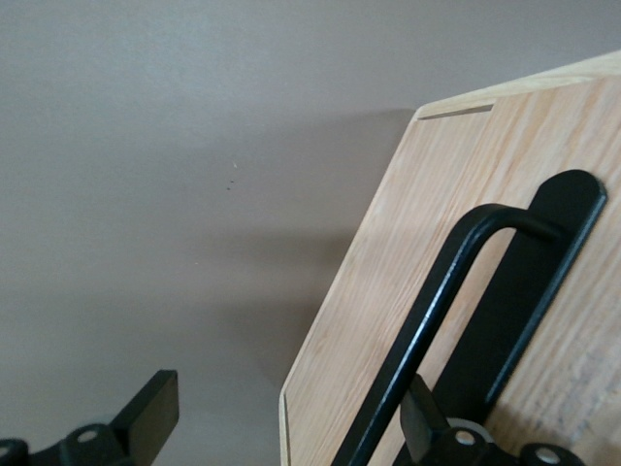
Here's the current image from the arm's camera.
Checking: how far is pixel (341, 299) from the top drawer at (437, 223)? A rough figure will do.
6 inches

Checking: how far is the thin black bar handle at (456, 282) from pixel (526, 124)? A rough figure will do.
4 inches

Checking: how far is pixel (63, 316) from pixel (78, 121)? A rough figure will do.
7 inches

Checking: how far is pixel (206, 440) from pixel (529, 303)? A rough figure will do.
16 inches

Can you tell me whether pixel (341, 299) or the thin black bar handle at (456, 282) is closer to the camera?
The thin black bar handle at (456, 282)

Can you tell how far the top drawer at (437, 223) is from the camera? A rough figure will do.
9 inches

